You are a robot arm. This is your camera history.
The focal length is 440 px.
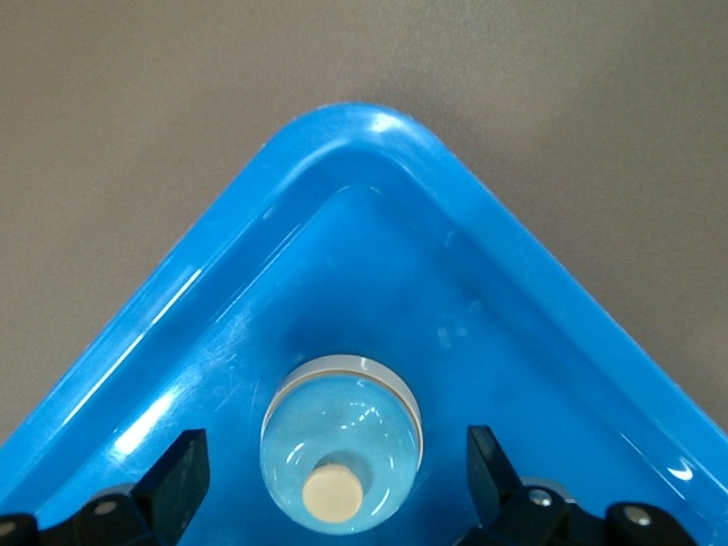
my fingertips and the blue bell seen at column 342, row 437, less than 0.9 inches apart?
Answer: No
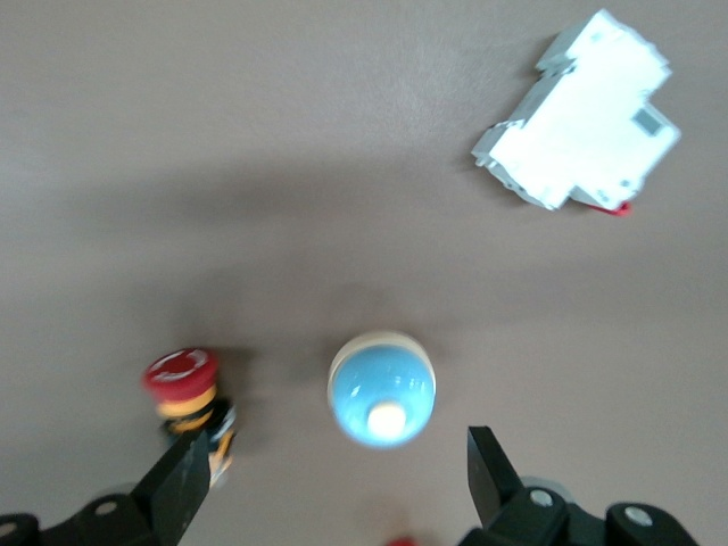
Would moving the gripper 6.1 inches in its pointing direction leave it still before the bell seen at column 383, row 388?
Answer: No
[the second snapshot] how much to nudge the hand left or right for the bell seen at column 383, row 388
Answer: Right by 0.8 inches
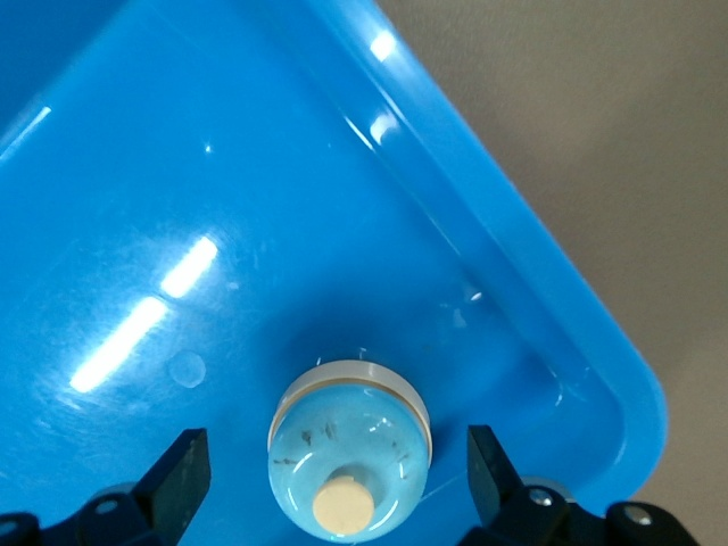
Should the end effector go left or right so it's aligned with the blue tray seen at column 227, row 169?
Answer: Left
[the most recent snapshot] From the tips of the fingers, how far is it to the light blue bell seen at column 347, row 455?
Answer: 1.0 inches
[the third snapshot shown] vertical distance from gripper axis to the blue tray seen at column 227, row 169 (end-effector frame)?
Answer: Up by 3.8 inches
